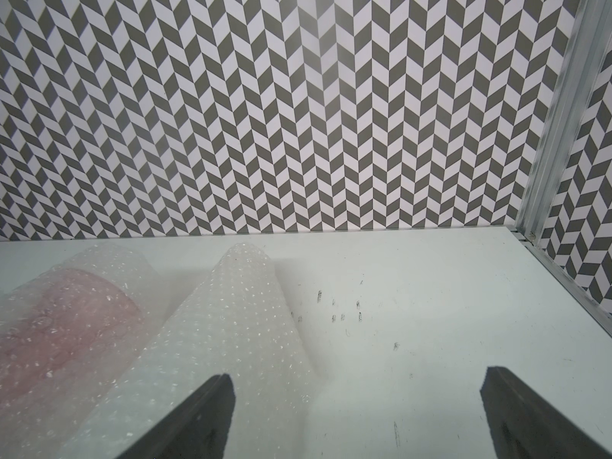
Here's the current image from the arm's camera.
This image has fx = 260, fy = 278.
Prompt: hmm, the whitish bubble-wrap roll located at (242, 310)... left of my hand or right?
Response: left

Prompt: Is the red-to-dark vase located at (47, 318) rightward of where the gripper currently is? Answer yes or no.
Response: No.

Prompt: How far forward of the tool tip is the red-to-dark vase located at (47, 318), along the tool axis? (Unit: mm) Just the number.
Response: 109

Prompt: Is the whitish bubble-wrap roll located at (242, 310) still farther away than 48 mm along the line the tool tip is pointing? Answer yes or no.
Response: Yes.

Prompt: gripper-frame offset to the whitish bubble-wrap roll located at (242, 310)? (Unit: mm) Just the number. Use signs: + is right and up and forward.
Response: [-80, -64, 107]

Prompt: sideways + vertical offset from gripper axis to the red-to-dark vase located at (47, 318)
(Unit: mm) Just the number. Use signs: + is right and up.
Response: [-256, -75]

